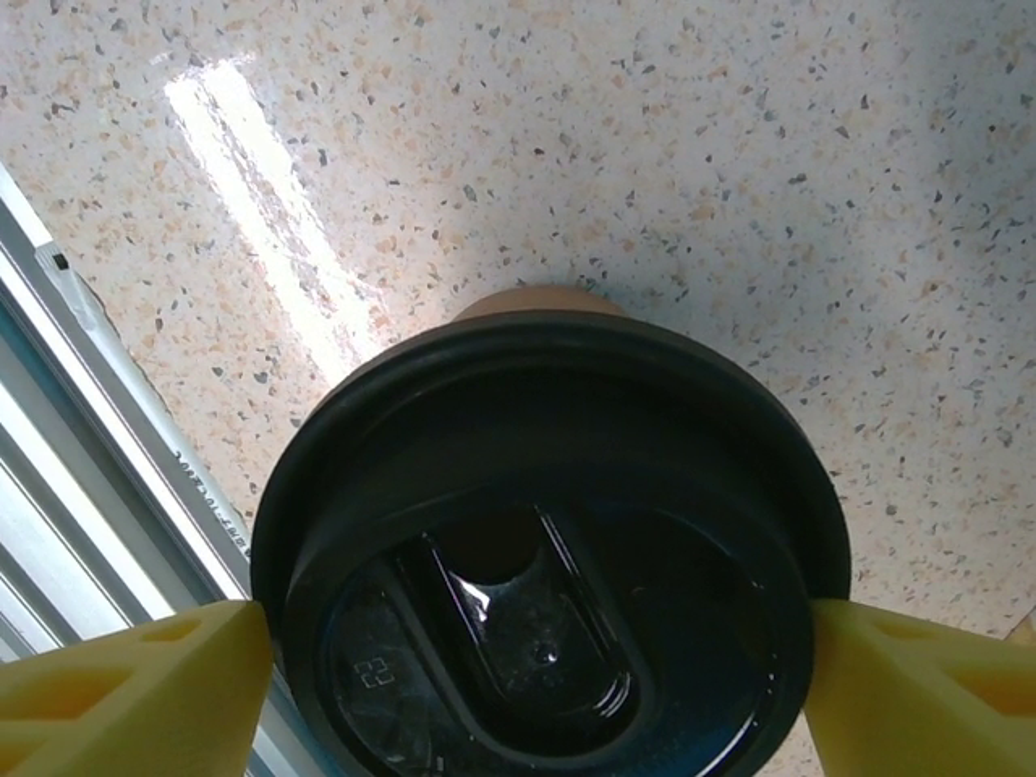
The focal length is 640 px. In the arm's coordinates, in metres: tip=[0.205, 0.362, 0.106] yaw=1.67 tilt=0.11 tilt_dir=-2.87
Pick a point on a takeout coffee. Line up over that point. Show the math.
Takeout coffee: at (551, 552)
Where the gripper would land: (529, 630)
Error right in the image: about 0.003 m
Error up in the image: about 0.019 m
Image right, in the arm's axes = (cos(yaw), sin(yaw)) = (cos(1.67), sin(1.67)) = (-0.099, 0.995)
Image up, in the arm's axes = (-sin(yaw), cos(yaw)) = (-0.995, -0.099)
Move = error right * image right + error up * image up = 0.003 * (-0.099, 0.995) + 0.019 * (-0.995, -0.099) = (-0.019, 0.001) m
Goal = tip + move = (0.205, 0.362) + (-0.019, 0.001) = (0.186, 0.363) m
Length of the move = sqrt((-0.019)^2 + 0.001^2) = 0.019 m
Lined up to begin with (within 0.02 m)? 0.019 < 0.02, so yes
